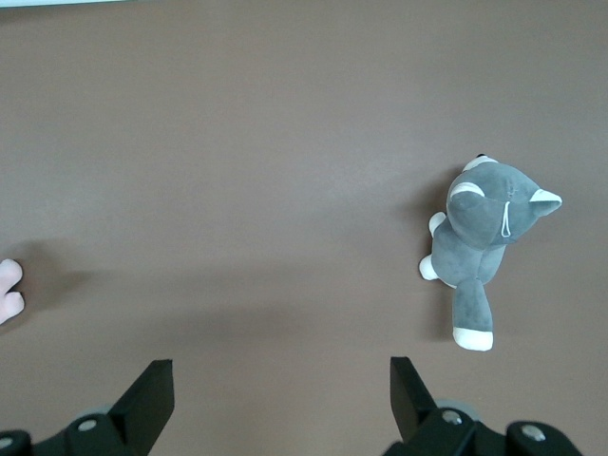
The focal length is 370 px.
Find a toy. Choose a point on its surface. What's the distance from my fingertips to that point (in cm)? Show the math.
Where the fingertips would meet: at (282, 363), depth ≈ 16.4 cm
Toy: at (11, 273), depth ≈ 59.4 cm
Ahead = object depth - fingertip depth = 59.4 - 16.4 = 43.0 cm
Right of the fingertips ≈ -47.0 cm
Down from the fingertips ≈ 1.1 cm
Total distance = sqrt(ahead^2 + right^2 + down^2) = sqrt(43.0^2 + (-47.0)^2 + 1.1^2) = 63.7 cm
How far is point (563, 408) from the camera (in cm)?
62.0
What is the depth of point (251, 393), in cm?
62.5
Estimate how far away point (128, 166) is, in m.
0.608
